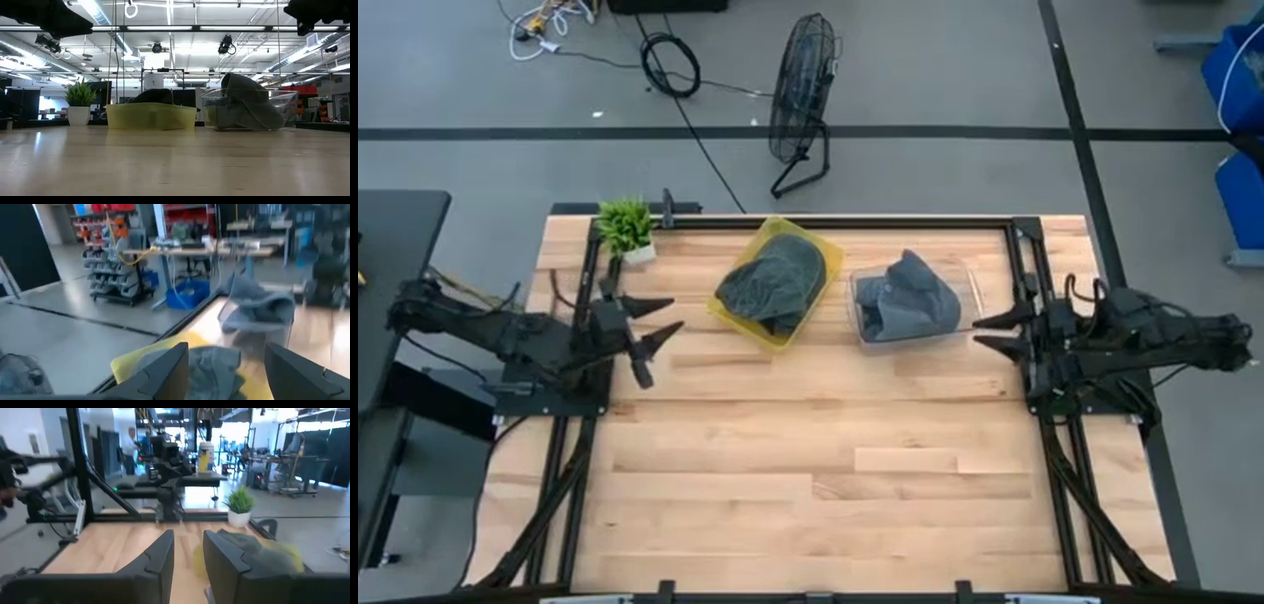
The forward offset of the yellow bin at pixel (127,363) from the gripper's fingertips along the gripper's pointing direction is 276 millimetres.
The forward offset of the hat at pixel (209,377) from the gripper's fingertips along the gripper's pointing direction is 178 millimetres.
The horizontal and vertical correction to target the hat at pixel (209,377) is 8 millimetres to the left and 143 millimetres down.
